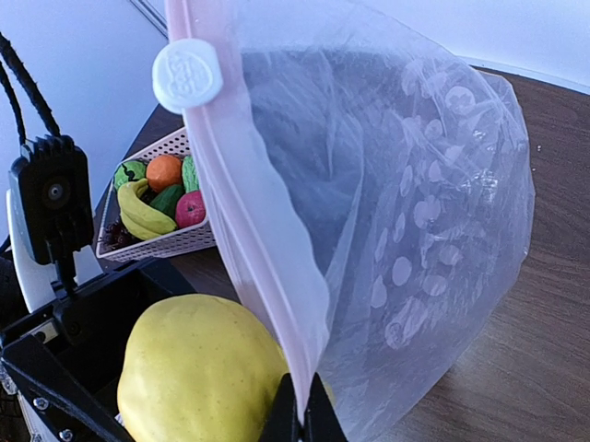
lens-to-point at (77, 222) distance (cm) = 11.6
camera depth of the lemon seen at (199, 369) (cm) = 7.5
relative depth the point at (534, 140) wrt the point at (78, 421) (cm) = 22.9
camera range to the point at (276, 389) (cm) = 8.2
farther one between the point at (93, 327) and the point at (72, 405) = point at (93, 327)
